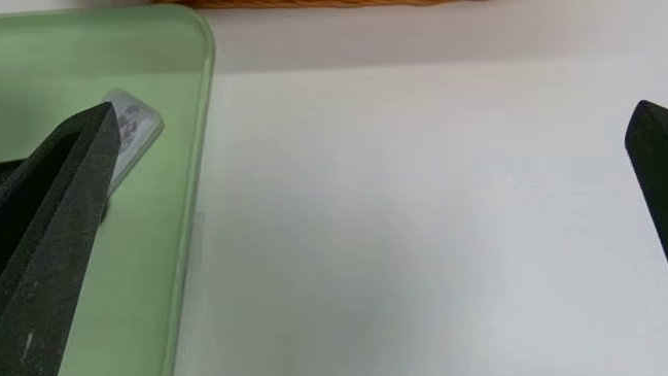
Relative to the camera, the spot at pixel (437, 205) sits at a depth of 332 mm.
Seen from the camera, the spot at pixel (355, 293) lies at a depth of 321 mm.
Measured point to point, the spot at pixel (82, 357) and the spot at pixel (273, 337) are 95 mm apart.
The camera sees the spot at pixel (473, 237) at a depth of 323 mm.
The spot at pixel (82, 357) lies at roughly 325 mm from the camera.
